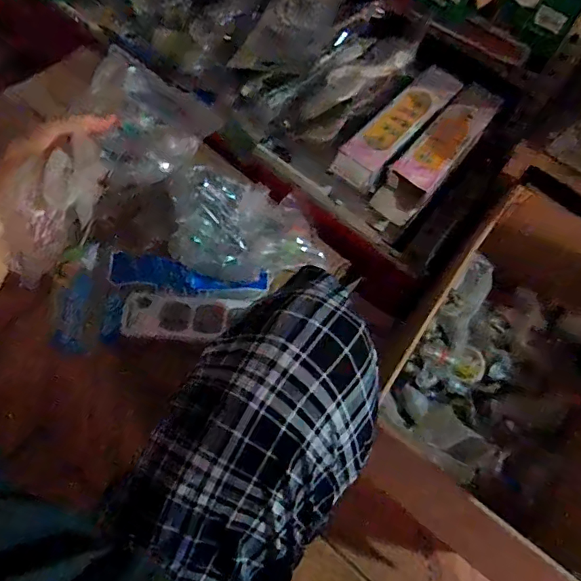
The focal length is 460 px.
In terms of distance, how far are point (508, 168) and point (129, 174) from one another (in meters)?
0.507

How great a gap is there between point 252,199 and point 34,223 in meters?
0.256

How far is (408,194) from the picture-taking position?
1.930 ft

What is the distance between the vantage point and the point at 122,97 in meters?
0.474

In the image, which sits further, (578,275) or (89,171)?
(578,275)

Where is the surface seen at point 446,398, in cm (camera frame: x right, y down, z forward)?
(24.6, 17.0, 72.0)

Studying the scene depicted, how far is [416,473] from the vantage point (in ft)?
2.247

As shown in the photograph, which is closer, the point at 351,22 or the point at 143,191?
the point at 143,191

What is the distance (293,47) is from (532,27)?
30.8 centimetres

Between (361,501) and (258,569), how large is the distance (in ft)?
1.224

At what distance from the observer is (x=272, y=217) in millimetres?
595

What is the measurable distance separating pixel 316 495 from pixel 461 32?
61.0cm

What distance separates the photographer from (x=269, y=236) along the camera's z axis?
0.578 m

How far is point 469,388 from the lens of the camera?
0.699 meters

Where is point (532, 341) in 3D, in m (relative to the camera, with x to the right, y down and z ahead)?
(0.405, 0.085, 0.763)

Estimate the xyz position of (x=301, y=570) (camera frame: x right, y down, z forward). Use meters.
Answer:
(0.016, 0.421, 0.685)

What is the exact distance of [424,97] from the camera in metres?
0.641

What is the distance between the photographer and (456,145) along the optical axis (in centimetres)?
61.0

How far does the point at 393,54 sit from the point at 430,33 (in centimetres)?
7.3

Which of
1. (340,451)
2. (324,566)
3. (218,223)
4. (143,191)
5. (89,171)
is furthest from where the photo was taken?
(324,566)

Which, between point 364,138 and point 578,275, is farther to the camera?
point 578,275

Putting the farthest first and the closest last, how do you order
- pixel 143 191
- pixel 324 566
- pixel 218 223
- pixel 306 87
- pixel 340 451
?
pixel 324 566 → pixel 306 87 → pixel 218 223 → pixel 143 191 → pixel 340 451

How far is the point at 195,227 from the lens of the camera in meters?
0.529
